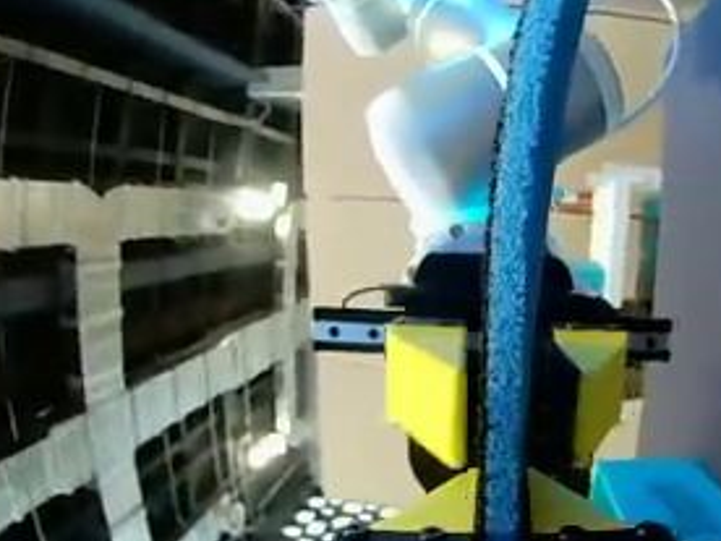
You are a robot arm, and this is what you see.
Which of the surface at (108,294) and the surface at (591,194) is at the front, depth-wise?
=> surface at (591,194)
Can you tell how far the surface at (210,479) is from the camera, in m?
=> 5.95
Estimate the camera's range to the surface at (113,241). Answer in m.
=> 4.52
